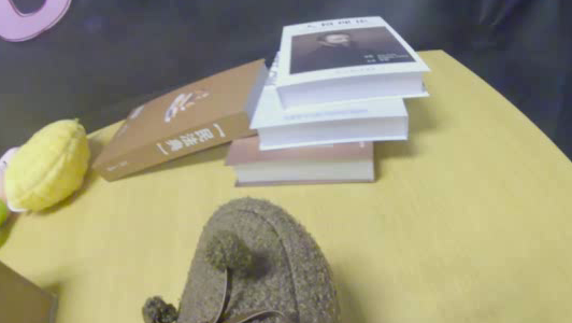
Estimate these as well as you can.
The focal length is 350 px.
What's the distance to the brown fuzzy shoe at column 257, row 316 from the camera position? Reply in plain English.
Measured from the camera, the brown fuzzy shoe at column 257, row 316 is 14.1cm away.

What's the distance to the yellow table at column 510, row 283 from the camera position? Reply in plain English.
Measured from the camera, the yellow table at column 510, row 283 is 25.2cm away.

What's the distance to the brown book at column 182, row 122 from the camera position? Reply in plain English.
Measured from the camera, the brown book at column 182, row 122 is 45.7cm away.

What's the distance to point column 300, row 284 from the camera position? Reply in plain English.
Measured from the camera, point column 300, row 284 is 15.0cm away.

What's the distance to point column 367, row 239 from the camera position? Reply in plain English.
Measured from the camera, point column 367, row 239 is 32.7cm away.

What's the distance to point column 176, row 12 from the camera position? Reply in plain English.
Measured from the camera, point column 176, row 12 is 66.6cm away.

